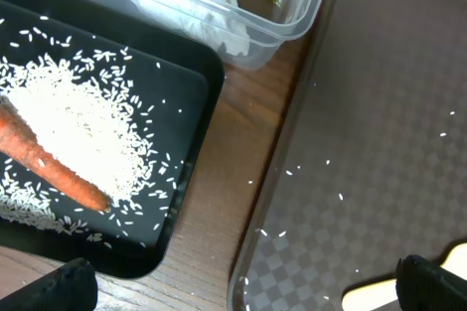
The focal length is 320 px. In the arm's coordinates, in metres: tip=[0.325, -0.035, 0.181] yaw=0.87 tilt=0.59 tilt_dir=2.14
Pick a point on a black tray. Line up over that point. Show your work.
Black tray: at (183, 81)
Spot straight below the gripper: (200, 221)
Gap right in the picture ~ -0.019 m
Gap up in the picture ~ 0.123 m
Picture right, in the arm's axes = (cos(yaw), sin(yaw)) = (cos(0.87), sin(0.87)) = (0.645, 0.764)
Picture up, in the arm's axes = (-sin(yaw), cos(yaw)) = (-0.764, 0.645)
Move = gap right * picture right + gap up * picture up = -0.019 * (0.645, 0.764) + 0.123 * (-0.764, 0.645) = (-0.106, 0.065) m
Target = tip + move = (0.325, -0.035) + (-0.106, 0.065) = (0.219, 0.030) m
Length of the move = sqrt((-0.106)**2 + 0.065**2) = 0.124 m
Lined up before moving (within 0.02 m)? 0.124 >= 0.02, so no
